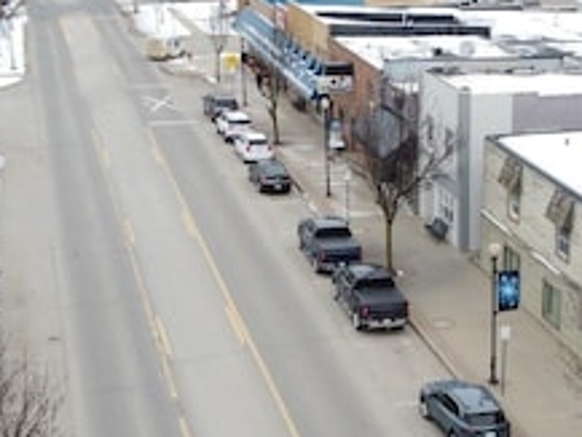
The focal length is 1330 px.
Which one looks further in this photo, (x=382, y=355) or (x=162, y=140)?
(x=162, y=140)

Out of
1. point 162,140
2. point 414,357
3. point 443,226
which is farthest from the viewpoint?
point 162,140

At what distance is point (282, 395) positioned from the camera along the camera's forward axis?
32.4 m

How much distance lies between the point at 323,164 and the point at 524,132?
15.5m

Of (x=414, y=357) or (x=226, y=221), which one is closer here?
(x=414, y=357)

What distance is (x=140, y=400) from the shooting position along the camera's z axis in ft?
106

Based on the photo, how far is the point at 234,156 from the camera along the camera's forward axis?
5736 cm

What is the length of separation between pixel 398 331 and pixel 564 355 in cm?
477

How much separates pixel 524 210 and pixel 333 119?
19.5 metres

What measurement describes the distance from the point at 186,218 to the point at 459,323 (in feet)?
46.8

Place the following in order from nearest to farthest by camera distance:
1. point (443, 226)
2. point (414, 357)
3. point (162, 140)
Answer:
point (414, 357), point (443, 226), point (162, 140)

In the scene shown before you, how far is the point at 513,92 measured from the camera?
41.1 meters

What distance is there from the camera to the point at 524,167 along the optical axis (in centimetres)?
3683

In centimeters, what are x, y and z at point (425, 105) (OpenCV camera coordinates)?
(452, -378, 4473)

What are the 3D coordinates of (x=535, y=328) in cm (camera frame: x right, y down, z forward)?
(675, 303, 3626)

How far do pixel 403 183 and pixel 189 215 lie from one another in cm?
1014

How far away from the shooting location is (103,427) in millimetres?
30991

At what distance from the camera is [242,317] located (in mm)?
37860

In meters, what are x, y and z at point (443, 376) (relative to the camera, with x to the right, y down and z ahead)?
(3.88, 4.01, 33.37)

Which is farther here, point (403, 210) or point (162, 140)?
point (162, 140)

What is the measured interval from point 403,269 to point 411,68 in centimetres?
1099

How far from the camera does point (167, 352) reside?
35.4 metres

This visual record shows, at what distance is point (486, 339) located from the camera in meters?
35.7
